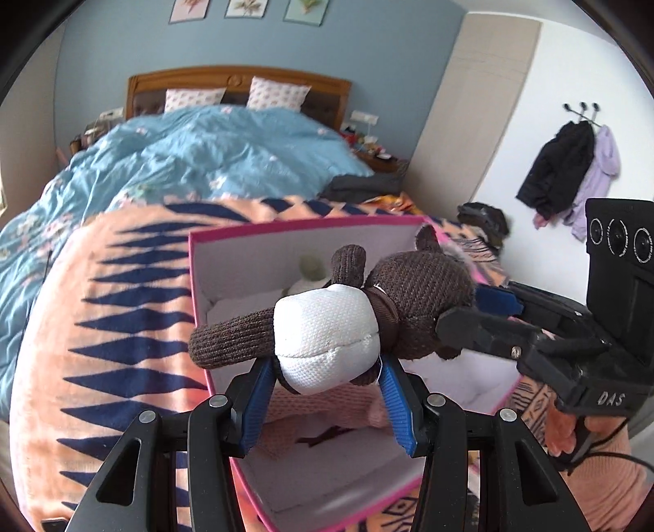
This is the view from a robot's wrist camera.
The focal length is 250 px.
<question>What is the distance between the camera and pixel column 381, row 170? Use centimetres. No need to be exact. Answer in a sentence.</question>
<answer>In this image, the depth of pixel column 381, row 170 is roughly 181 centimeters.</answer>
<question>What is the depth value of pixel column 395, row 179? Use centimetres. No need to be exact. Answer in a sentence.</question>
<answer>The estimated depth of pixel column 395, row 179 from the camera is 78 centimeters.</answer>
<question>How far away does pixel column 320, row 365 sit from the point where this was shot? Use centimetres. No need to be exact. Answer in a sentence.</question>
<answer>In this image, the depth of pixel column 320, row 365 is roughly 10 centimeters.</answer>
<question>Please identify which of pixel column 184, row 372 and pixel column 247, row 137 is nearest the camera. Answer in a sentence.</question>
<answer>Of pixel column 184, row 372 and pixel column 247, row 137, the camera is closer to pixel column 184, row 372.</answer>
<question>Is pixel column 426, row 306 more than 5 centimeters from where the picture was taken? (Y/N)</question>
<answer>Y</answer>
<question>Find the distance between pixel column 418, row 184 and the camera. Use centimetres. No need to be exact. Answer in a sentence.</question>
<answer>In camera coordinates, pixel column 418, row 184 has a depth of 208 centimeters.</answer>
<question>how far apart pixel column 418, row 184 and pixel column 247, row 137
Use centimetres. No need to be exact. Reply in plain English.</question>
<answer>Straight-line distance, pixel column 418, row 184 to pixel column 247, row 137: 162 centimeters.</answer>
